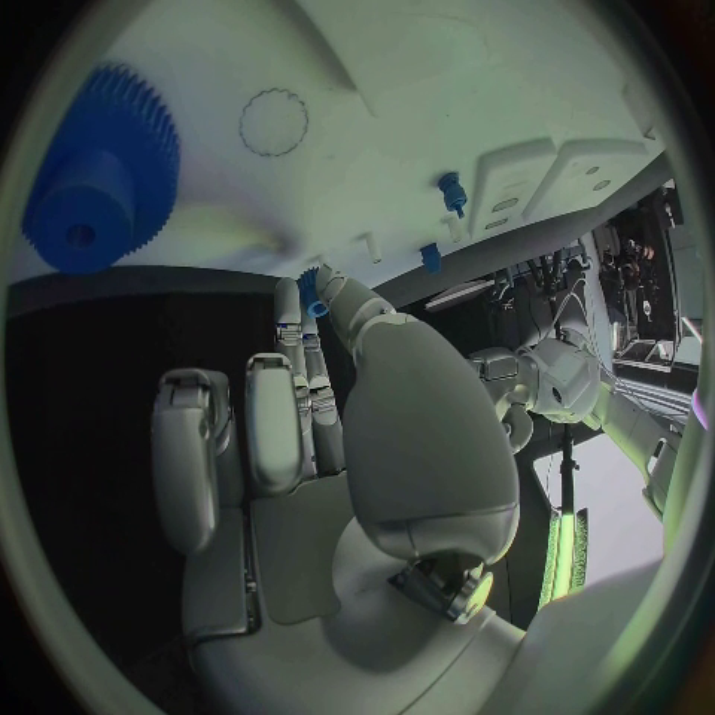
> From the spot at (383,270), how far is the spot at (323,163)? Answer in centimeters. Just the number.
17.6
> From the spot at (362,167), how far is the spot at (413,197)? Answer in centimeters. Just the number.
4.8
> From the spot at (253,225), how far is the spot at (408,218)? Answer in centimeters. Just the number.
10.9
> The spot at (253,225) — depth? Answer in centimeters. Just the number.
8.9
> The spot at (413,197) or the spot at (477,221), farther from camera?
spot at (477,221)
